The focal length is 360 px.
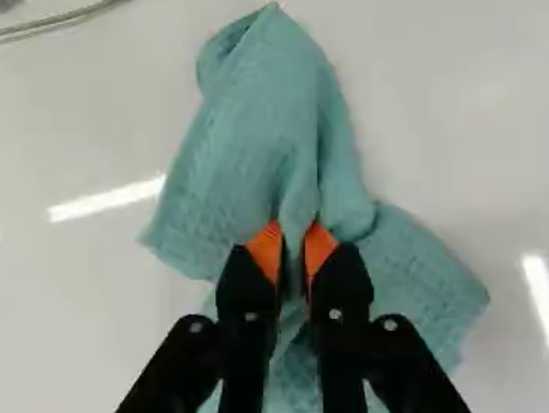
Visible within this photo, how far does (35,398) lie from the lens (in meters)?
0.24

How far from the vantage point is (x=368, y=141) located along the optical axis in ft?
0.68

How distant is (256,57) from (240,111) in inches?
1.24

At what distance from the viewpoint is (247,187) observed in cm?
19.1

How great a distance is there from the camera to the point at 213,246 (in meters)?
0.20

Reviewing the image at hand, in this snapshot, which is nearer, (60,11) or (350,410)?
(350,410)

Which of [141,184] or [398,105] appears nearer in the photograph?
[398,105]

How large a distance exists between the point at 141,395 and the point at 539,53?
25.0 cm

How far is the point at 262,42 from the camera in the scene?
0.619ft

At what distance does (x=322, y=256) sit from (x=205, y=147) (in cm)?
8.8

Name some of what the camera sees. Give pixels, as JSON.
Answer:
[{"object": "thin cable", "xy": [81, 15]}]

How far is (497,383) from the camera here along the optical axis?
0.655 ft

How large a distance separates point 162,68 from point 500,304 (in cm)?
24.6

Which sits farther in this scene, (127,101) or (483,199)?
(127,101)

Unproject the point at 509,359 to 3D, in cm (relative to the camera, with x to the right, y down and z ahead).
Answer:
(12.9, 8.3, 19.8)

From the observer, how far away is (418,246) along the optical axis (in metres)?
0.19

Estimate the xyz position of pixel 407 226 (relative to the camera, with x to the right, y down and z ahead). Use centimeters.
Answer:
(7.2, 1.0, 19.1)

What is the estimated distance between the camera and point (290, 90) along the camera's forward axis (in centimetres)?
19.1
